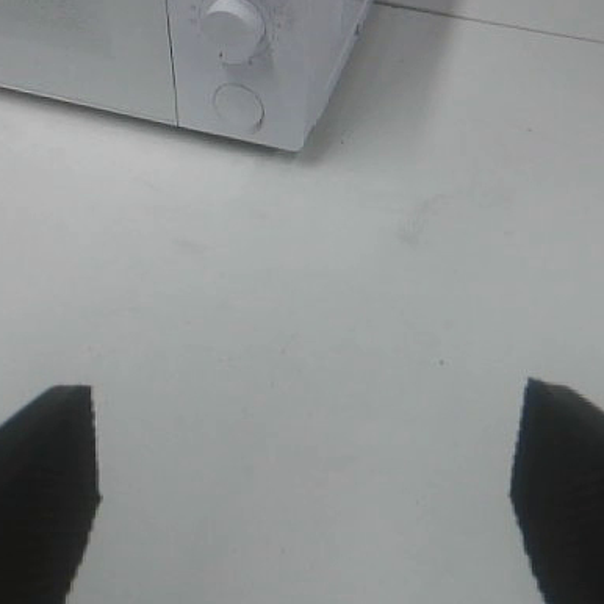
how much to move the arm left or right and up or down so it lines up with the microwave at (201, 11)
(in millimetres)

55 mm to the left, then 30 mm up

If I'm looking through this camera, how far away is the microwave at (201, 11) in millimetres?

approx. 487 mm

